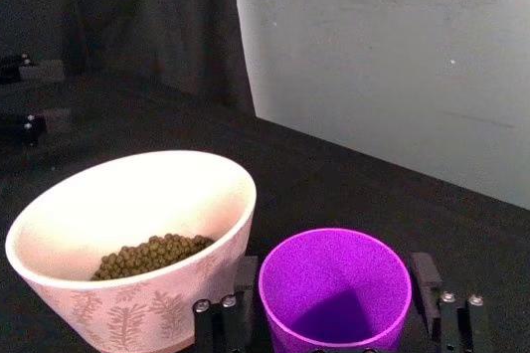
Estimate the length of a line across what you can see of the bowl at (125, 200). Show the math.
Physical size ≈ 13.0 cm
Edges: (65, 321), (219, 156)
Size in the image = √((219 − 65)² + (321 − 156)²) = 226 px
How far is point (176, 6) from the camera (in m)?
0.844
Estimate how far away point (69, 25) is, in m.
0.762
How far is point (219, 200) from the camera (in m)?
0.283
